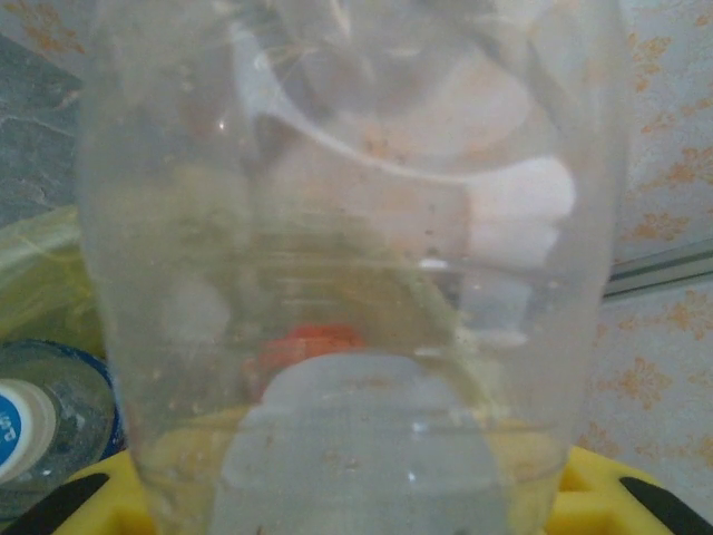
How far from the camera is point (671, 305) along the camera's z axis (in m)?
0.50

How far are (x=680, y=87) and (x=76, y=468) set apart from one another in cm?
43.9

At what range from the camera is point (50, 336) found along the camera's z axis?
0.561 ft

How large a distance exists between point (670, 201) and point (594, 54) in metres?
0.20

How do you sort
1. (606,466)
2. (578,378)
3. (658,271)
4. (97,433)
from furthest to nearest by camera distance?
1. (578,378)
2. (658,271)
3. (97,433)
4. (606,466)

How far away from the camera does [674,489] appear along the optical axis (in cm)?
42.9

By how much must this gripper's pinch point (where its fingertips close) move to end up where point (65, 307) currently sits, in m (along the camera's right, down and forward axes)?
(-0.110, -0.019, 0.067)

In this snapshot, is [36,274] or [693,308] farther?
[693,308]

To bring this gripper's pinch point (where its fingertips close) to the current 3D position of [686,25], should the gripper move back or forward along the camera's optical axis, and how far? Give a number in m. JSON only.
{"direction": "forward", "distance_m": 0.196}

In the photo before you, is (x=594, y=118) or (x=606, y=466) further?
(x=594, y=118)

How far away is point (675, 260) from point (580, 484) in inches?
20.88

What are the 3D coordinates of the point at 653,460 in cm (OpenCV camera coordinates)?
(30.6, 20.6, 45.2)

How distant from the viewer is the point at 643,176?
0.41m

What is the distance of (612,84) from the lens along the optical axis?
1.111 ft

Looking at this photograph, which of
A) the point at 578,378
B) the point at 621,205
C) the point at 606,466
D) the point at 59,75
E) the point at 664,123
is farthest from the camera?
the point at 578,378

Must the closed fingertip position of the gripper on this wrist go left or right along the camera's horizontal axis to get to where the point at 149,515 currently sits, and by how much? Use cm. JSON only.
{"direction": "left", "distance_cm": 2.9}

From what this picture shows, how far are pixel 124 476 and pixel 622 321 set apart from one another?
594 millimetres

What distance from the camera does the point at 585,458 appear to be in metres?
0.07

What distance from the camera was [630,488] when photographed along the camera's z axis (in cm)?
6.1

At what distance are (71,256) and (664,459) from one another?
0.55 meters

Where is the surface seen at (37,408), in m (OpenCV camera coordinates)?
(-0.099, 0.044, 0.132)

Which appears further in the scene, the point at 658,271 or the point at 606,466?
the point at 658,271

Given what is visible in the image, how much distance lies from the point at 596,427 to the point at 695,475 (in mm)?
101

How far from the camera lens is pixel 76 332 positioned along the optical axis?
0.597ft

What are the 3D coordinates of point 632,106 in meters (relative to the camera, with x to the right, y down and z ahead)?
(0.218, -0.126, 0.346)

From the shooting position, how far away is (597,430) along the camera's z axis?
1.661 ft

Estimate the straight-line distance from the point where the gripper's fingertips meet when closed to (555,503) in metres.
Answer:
0.04
